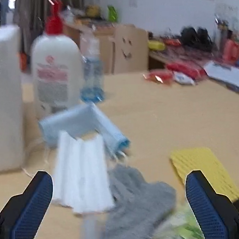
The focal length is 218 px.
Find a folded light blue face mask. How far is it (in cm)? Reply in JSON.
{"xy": [82, 124], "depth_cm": 30.5}
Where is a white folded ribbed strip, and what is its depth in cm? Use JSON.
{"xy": [82, 173], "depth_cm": 24.1}
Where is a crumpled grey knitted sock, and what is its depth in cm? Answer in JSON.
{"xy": [138, 209], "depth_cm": 19.8}
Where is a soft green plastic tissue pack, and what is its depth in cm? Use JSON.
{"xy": [173, 233], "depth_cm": 15.6}
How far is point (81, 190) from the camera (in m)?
0.22
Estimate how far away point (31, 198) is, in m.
0.08
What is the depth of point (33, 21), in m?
3.02
